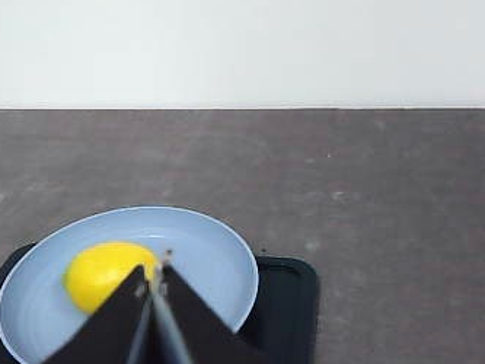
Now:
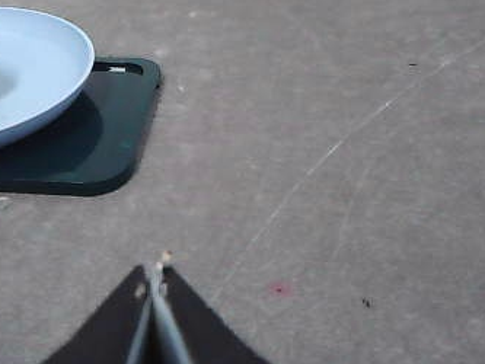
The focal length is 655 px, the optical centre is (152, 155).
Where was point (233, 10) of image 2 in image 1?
[376, 191]
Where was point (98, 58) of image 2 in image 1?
[255, 257]
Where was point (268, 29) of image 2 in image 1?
[414, 218]
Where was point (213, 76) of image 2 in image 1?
[367, 279]
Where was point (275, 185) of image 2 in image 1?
out of view
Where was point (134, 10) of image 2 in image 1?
[279, 190]
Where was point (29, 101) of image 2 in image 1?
hidden
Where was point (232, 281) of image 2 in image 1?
out of view
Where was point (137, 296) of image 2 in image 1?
on the gripper
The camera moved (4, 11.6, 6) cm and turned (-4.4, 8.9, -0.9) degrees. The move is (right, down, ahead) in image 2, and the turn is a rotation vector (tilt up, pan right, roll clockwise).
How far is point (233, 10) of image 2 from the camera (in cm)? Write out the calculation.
Same point in image 1: (376, 191)
Lens distortion: small
Corrected for the turn = (376, 191) rotated by (4.4, -8.9, 0.9) degrees = (267, 143)
Disparity in y = 143 - 10 = 133 px
Pixels from centre = 143 - 155 = -12 px
Depth = (focal length × move down - pixels from centre × move ahead) / disparity = (655 × 11.6 - (-12) × 6) / 133 = (7598 - (-72)) / 133 = 7670 / 133 = 57.7 cm
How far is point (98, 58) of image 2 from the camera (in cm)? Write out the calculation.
Same point in image 1: (255, 257)
Lens distortion: small
Corrected for the turn = (255, 257) rotated by (4.4, -8.9, 0.9) degrees = (151, 206)
Disparity in y = 206 - 58 = 148 px
Pixels from centre = 206 - 155 = 51 px
Depth = (focal length × move down - pixels from centre × move ahead) / disparity = (655 × 11.6 - 51 × 6) / 148 = (7598 - 306) / 148 = 7292 / 148 = 49.3 cm
